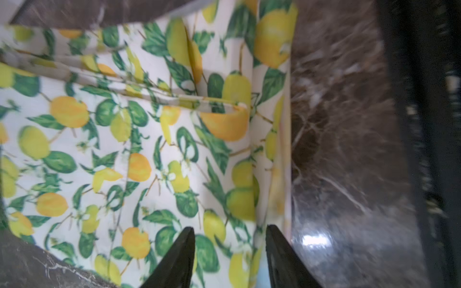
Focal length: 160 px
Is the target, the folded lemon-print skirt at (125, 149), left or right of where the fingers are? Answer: For the folded lemon-print skirt at (125, 149), it's left.
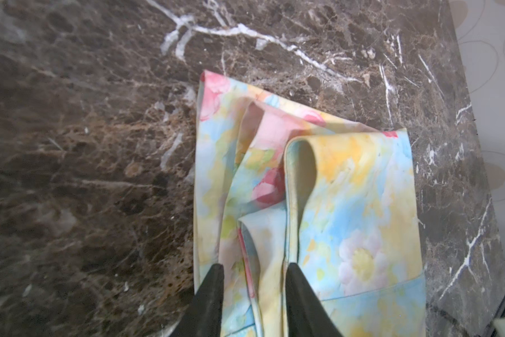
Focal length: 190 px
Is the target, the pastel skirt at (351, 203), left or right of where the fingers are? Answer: For the pastel skirt at (351, 203), it's right.
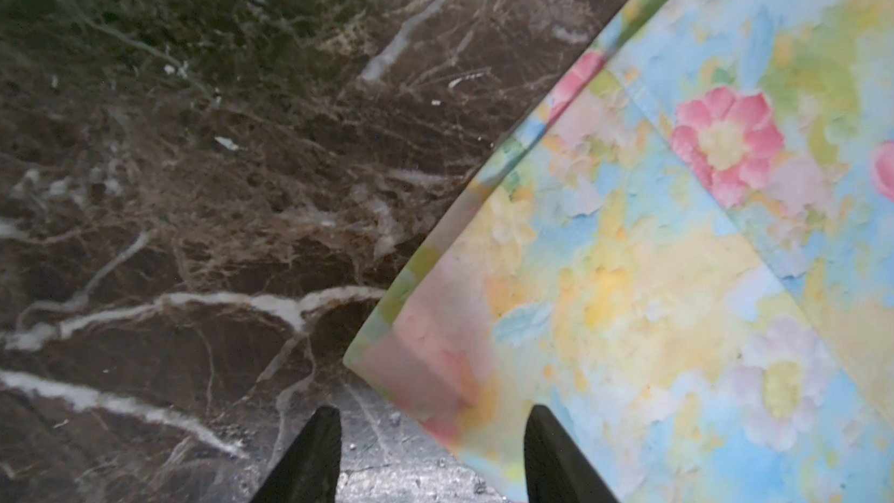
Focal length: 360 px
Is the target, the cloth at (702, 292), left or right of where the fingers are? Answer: For the cloth at (702, 292), it's right.
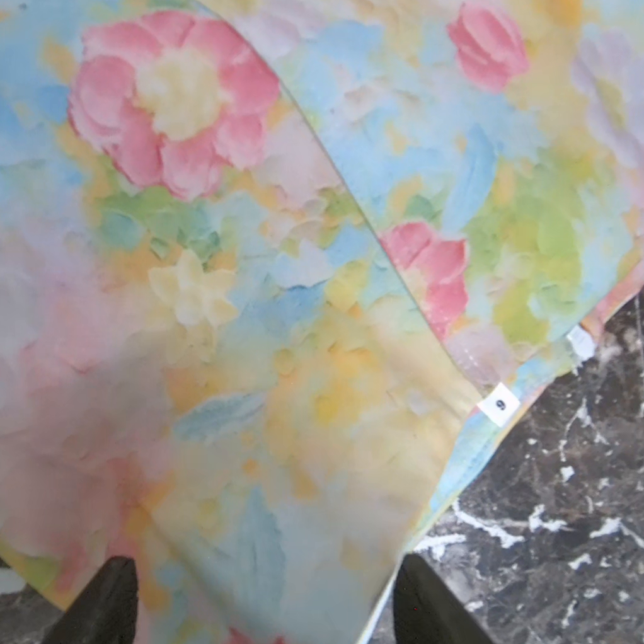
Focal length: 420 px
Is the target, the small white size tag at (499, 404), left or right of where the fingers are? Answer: For the small white size tag at (499, 404), it's right.
